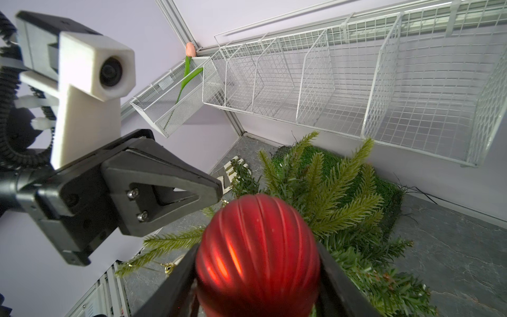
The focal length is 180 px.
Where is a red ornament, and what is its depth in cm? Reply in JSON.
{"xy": [257, 262], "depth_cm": 6.4}
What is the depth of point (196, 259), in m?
0.073
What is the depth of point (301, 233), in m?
0.073
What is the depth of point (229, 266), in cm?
6.4
